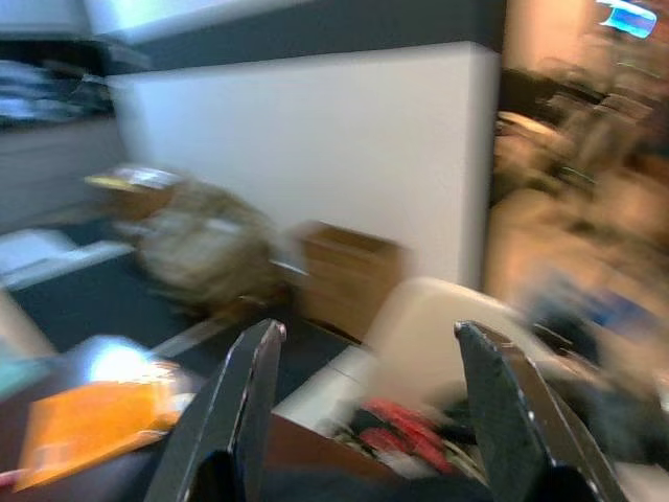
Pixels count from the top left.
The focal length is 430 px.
Query: Range to pixel 110,433?
Result: 0.449 m
Query: Which has the lower depth value, pixel 255,366 or pixel 22,454?
Result: Pixel 255,366
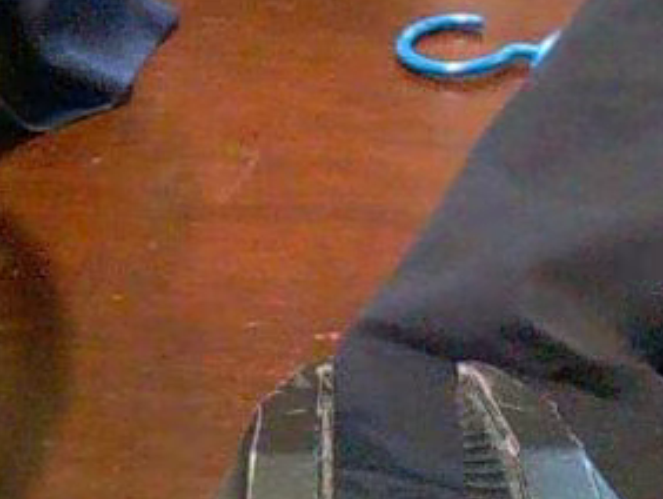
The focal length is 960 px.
Query: Range to pixel 584,267?
Result: 0.228 m
Query: Which has the lower depth value, pixel 419,302 or pixel 548,476?
Result: Pixel 548,476
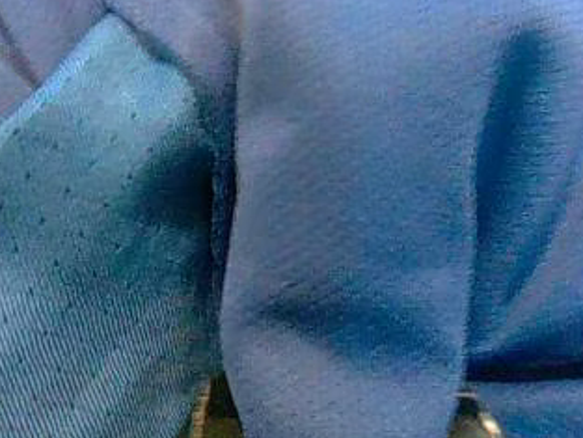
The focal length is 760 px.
Query: Range to pixel 192,332?
Result: 0.101 m
Query: Which has the lower depth value, pixel 209,278 or pixel 289,330?
Result: Pixel 289,330
